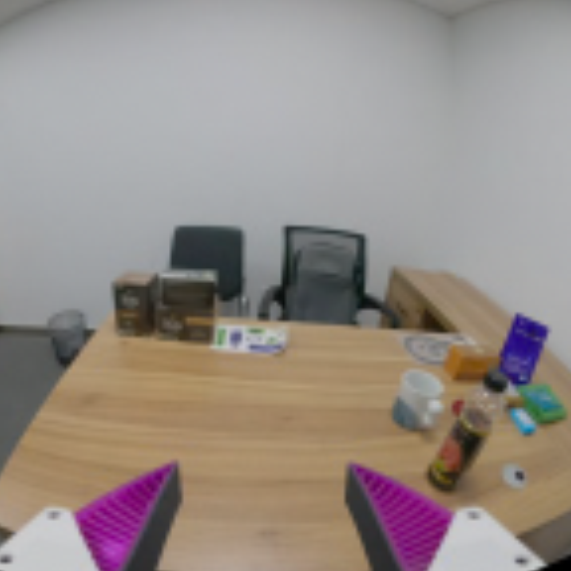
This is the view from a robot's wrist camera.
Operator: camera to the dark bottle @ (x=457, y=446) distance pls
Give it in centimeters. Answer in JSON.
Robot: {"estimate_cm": 45.3}
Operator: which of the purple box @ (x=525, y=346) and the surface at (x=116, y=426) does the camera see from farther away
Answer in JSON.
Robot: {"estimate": "purple box @ (x=525, y=346)"}
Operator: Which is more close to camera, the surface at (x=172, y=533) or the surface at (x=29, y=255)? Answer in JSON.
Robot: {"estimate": "surface at (x=172, y=533)"}
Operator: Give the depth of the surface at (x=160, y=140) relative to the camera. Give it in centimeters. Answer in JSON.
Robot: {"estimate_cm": 174.9}
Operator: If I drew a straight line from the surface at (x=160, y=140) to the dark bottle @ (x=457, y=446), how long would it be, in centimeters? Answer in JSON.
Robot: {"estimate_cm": 194.2}
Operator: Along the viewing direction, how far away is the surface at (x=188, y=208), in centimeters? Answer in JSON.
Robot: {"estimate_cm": 189.6}
